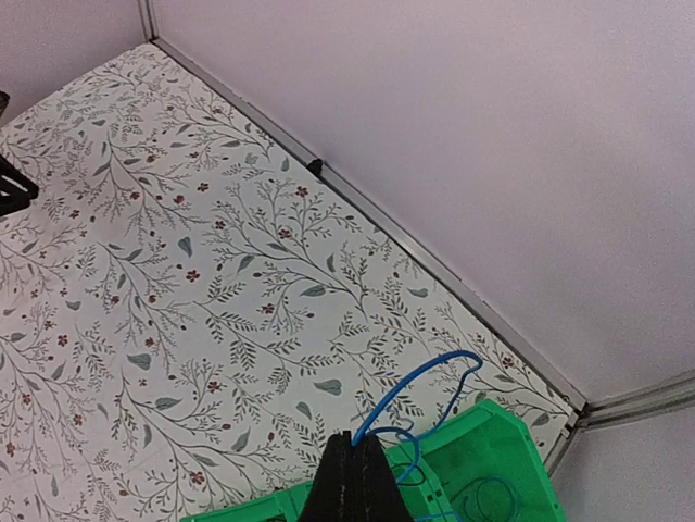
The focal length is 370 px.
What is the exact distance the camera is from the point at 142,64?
0.638 metres

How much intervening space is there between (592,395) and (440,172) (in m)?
0.386

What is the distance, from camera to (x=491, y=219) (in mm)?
401

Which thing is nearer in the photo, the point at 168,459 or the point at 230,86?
the point at 168,459

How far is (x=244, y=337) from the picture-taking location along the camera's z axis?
1.356ft

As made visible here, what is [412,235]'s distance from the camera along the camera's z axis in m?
0.530

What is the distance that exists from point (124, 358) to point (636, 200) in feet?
1.832

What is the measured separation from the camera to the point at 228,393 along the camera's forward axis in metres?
0.380

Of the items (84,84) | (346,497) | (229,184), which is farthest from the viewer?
(84,84)

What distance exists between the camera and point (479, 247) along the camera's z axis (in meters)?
0.444

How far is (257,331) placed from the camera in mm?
419

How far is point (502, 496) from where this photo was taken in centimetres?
35.5

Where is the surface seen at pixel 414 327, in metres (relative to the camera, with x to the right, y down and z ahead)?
(0.081, 0.085, 0.449)

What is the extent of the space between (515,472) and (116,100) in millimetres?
874

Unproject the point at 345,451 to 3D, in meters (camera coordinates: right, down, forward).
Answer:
(-0.001, 0.047, 0.082)

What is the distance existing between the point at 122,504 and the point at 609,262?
0.579 meters

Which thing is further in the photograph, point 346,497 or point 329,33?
point 329,33

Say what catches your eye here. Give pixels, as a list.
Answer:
- bright blue cable (424, 369)
